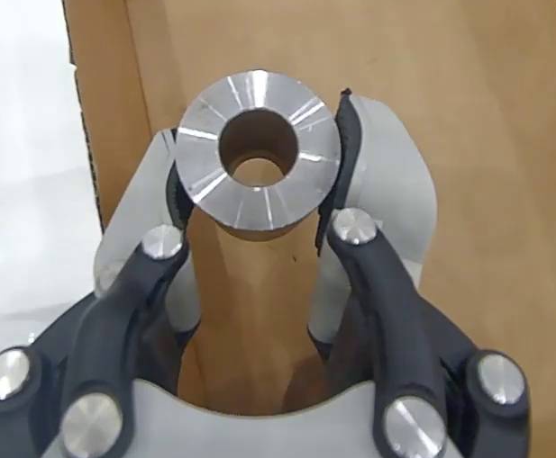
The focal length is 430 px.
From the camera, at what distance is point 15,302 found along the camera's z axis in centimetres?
20.2

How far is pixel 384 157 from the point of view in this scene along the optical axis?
0.328 ft

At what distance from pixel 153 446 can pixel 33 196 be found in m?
0.17

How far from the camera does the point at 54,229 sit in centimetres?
20.0

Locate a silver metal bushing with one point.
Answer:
[256,161]

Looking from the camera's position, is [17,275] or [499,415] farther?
[17,275]

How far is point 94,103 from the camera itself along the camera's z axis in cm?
13.9

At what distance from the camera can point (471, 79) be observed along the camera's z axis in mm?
184

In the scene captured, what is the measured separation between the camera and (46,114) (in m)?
0.20

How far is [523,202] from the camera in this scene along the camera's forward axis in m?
0.18

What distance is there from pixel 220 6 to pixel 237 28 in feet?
0.05

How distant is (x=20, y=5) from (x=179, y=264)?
197mm

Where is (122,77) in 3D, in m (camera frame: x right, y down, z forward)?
(-0.066, -0.061, 0.168)

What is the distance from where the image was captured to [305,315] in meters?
0.19

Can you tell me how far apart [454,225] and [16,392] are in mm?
165

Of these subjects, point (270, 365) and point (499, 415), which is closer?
point (499, 415)

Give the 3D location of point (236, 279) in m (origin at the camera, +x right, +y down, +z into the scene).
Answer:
(-0.020, 0.021, 0.192)

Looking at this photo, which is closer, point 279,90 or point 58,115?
point 279,90
